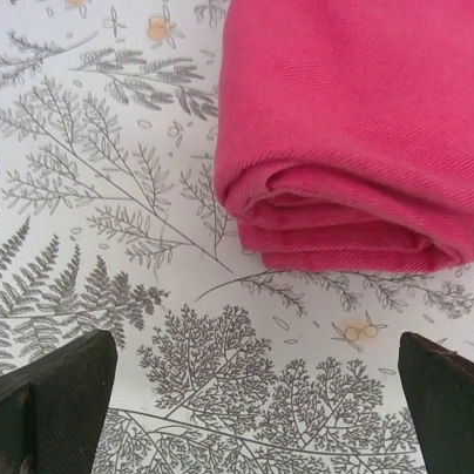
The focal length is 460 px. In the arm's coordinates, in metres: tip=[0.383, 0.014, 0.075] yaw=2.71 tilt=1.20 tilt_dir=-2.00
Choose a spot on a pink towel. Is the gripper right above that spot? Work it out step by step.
Pink towel: at (379, 149)
Spot straight below the gripper: (254, 369)
Offset right in the image ~ 0.042 m
Offset up in the image ~ 0.064 m
Image right, in the arm's axes = (cos(yaw), sin(yaw)) = (cos(2.71), sin(2.71)) = (-0.908, 0.418)
Image up, in the arm's axes = (-sin(yaw), cos(yaw)) = (-0.418, -0.908)
Move = offset right * image right + offset up * image up = 0.042 * (-0.908, 0.418) + 0.064 * (-0.418, -0.908) = (-0.065, -0.041) m
Target = tip + move = (0.383, 0.014) + (-0.065, -0.041) = (0.318, -0.027) m
Distance to move = sqrt((-0.065)**2 + (-0.041)**2) = 0.077 m
Lined up (within 0.02 m)? 0.077 >= 0.02, so no
